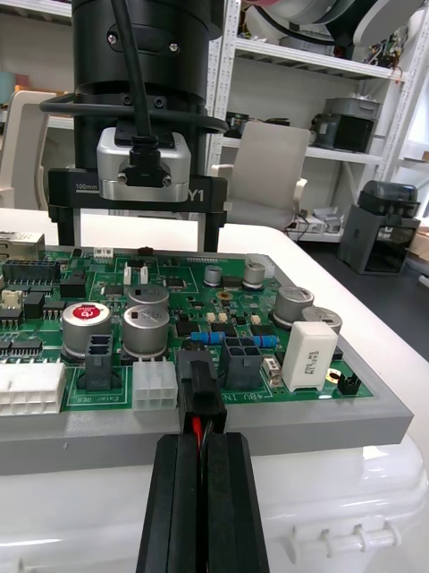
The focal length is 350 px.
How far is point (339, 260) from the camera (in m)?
3.13
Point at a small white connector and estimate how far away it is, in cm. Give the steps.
Location: (18, 389)
Opposite edges: (32, 363), (32, 414)
Size in pixels = 414 - 363 = 51 px
Physical size: about 1.6 cm
Depth = focal length * physical size / size in pixels = 350 * 1.6 / 51 = 11.0 cm
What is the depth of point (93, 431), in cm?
10.6
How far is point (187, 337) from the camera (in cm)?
15.8
